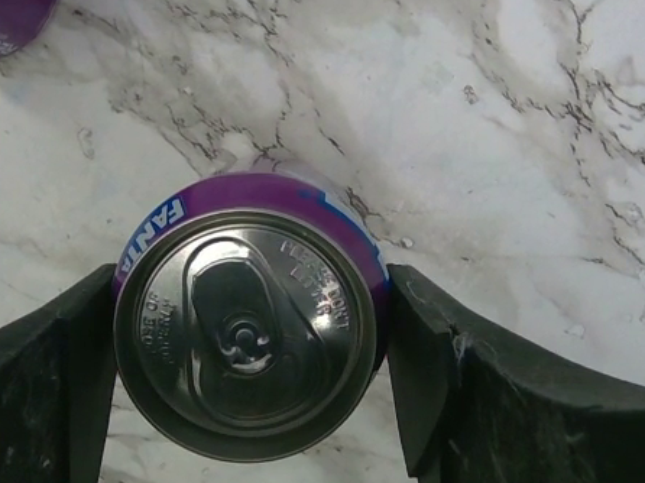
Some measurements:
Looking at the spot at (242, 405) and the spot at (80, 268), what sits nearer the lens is the spot at (242, 405).
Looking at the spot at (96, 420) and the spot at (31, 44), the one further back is the spot at (31, 44).
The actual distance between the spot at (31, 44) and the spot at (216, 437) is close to 17.2 centimetres.
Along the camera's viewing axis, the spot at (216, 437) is 12.2 centimetres out.
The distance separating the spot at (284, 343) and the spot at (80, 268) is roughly 14.2 centimetres.
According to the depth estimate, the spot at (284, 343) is 11.8 centimetres from the camera.
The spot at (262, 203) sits 11.7 centimetres from the camera.
